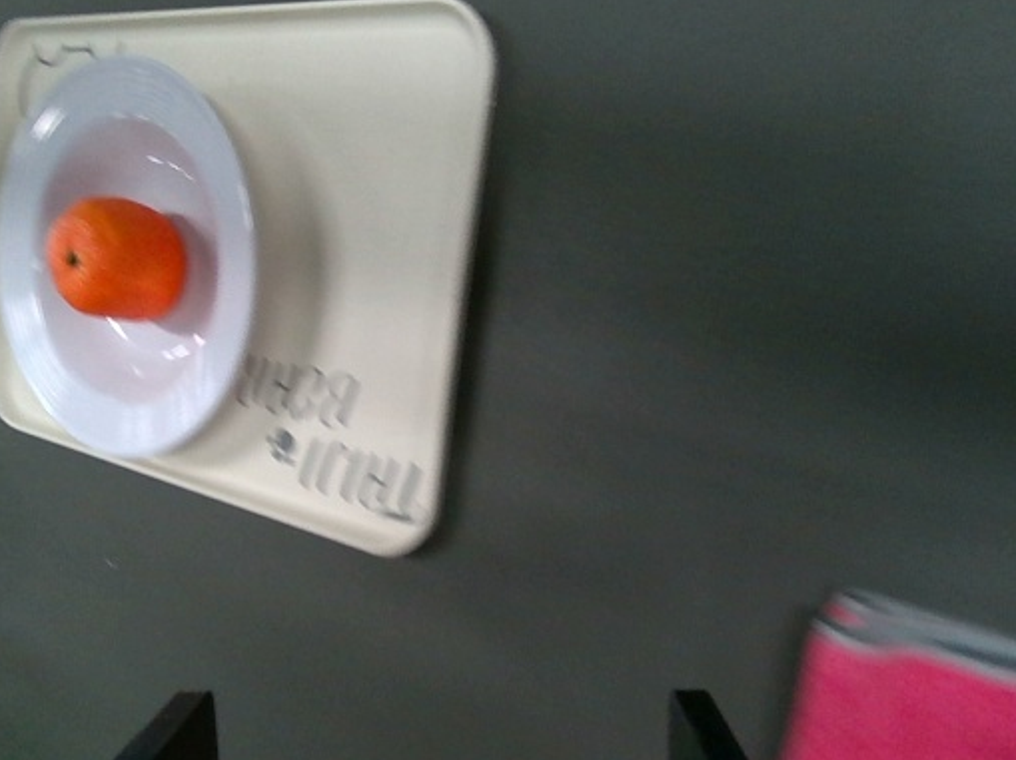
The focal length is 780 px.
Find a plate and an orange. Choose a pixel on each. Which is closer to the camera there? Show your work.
Plate: at (124, 128), depth: about 46.1 cm
Orange: at (116, 252), depth: about 40.5 cm
Comparison: 40.5 < 46.1
Closer to the camera: orange
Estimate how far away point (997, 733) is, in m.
0.264
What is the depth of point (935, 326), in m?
0.276
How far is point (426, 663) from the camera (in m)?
0.400
